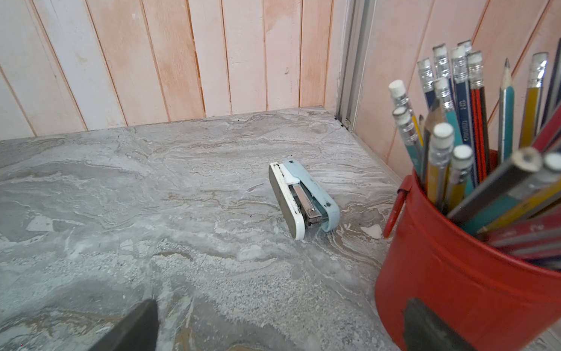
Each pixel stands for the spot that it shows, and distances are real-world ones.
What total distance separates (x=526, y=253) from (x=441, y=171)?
0.148 feet

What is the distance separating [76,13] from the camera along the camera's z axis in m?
0.357

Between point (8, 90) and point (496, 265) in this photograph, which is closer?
point (496, 265)

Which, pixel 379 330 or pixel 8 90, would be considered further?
pixel 8 90

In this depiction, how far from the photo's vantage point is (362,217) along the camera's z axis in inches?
11.15

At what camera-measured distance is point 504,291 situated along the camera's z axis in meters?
0.117

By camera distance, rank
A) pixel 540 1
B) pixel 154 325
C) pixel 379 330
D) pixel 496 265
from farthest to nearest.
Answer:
pixel 540 1 > pixel 379 330 > pixel 496 265 > pixel 154 325

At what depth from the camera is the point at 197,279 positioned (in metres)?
0.227

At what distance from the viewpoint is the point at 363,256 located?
0.245 m

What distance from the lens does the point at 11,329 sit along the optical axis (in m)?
0.194

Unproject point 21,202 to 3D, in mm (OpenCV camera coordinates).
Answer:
(-310, 30, 302)

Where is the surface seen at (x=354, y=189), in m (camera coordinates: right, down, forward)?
(0.094, 0.016, 0.320)

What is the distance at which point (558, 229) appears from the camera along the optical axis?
0.270ft

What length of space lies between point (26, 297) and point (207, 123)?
31.9cm

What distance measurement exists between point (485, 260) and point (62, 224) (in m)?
0.367

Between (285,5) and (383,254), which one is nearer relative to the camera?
(383,254)

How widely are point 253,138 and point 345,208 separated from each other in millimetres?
197

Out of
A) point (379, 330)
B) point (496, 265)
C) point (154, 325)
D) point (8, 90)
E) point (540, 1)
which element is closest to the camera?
point (154, 325)

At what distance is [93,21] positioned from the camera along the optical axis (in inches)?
14.44

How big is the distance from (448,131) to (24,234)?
0.378 meters

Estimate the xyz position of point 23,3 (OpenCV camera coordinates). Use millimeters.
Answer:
(-352, -222, 338)

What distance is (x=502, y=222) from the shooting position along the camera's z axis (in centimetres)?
11.5

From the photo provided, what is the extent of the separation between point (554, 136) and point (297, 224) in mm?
179
